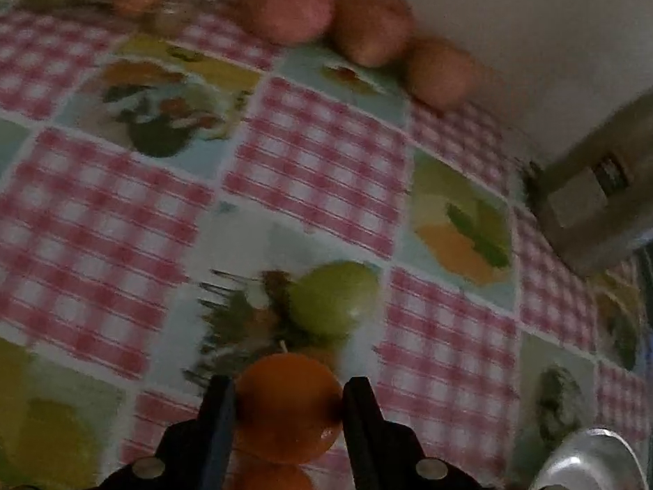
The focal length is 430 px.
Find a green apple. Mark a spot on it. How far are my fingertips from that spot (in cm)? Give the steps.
Where the fingertips would meet: pixel (282, 384), depth ≈ 13.1 cm
Green apple: pixel (333, 298), depth ≈ 21.7 cm
Forward = object depth - fingertip depth = 21.7 - 13.1 = 8.6 cm
Right of the fingertips ≈ 2.6 cm
Down from the fingertips ≈ -2.2 cm
Straight-line distance = sqrt(forward^2 + right^2 + down^2) = sqrt(8.6^2 + 2.6^2 + (-2.2)^2) = 9.2 cm
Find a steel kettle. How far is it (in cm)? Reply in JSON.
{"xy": [647, 182], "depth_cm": 26.0}
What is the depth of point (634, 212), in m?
0.282
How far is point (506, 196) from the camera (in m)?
0.359
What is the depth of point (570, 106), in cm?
38.1
